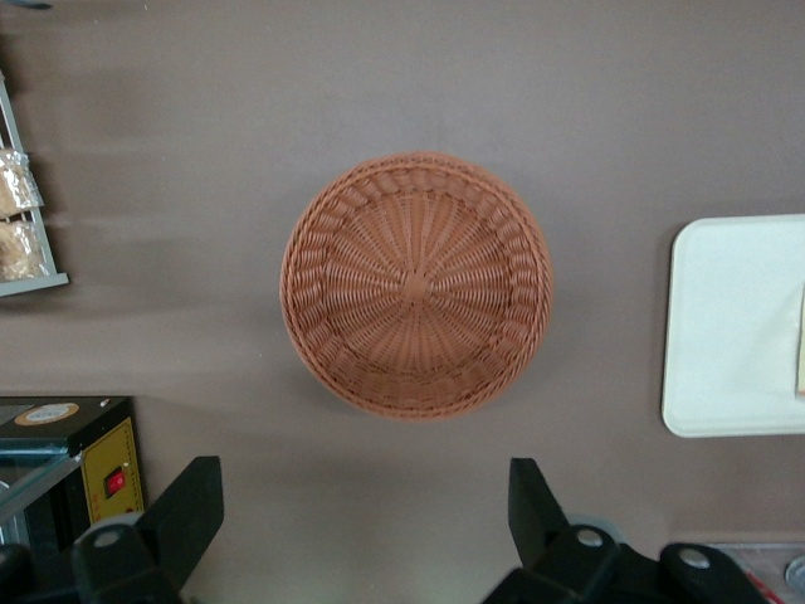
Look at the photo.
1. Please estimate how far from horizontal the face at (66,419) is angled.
About 89°
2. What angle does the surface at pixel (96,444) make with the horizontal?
About 87°
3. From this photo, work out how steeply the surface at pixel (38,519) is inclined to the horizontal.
About 4°
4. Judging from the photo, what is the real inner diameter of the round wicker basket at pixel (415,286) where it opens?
About 0.273 m
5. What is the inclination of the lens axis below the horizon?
About 79°
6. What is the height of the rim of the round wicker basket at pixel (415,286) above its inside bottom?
About 0.049 m
